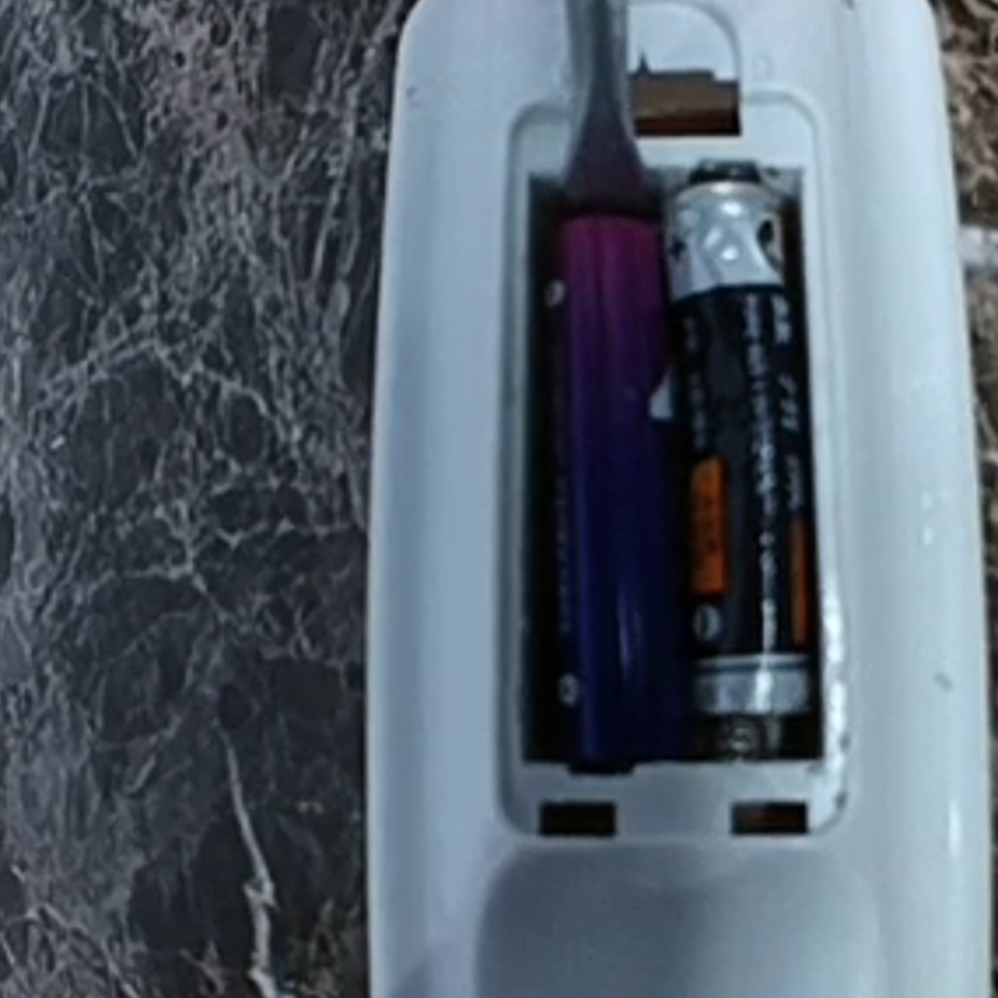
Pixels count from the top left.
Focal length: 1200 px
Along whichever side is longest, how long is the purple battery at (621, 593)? 4.1 centimeters
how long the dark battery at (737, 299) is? 4.4 centimeters
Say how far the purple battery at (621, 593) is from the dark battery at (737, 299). 2.3 centimeters
